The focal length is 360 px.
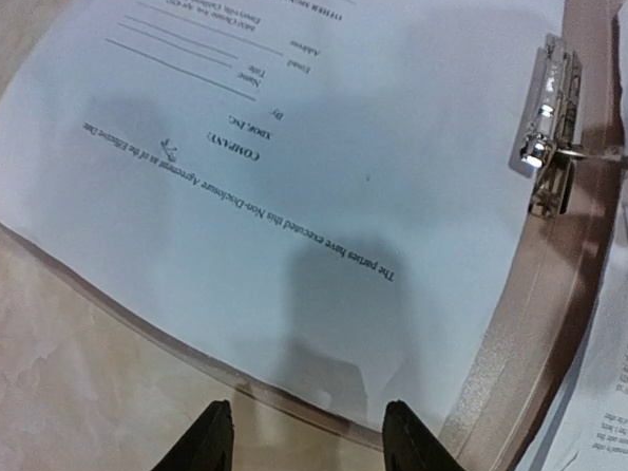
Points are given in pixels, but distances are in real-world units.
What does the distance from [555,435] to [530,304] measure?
55 mm

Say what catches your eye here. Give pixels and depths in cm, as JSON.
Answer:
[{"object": "folder", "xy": [537, 324], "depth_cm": 11.5}, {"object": "sheet", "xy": [321, 145], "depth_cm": 12.0}]

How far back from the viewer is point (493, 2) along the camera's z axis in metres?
0.132

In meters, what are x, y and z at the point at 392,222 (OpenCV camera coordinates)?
(0.026, -0.004, 0.117)

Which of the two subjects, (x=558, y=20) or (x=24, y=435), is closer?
(x=24, y=435)

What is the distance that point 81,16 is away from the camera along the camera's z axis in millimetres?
127

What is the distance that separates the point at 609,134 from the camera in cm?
12.6

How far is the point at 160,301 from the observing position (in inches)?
4.37

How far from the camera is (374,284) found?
11.4cm

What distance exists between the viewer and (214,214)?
0.116m

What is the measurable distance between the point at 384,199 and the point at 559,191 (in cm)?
7.5

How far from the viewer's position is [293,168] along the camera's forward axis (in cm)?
11.8

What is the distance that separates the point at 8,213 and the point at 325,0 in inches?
6.31

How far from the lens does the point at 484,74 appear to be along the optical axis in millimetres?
126

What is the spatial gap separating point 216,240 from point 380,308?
5.8cm

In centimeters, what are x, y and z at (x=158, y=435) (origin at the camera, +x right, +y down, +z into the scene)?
(-5.6, 7.3, 10.9)
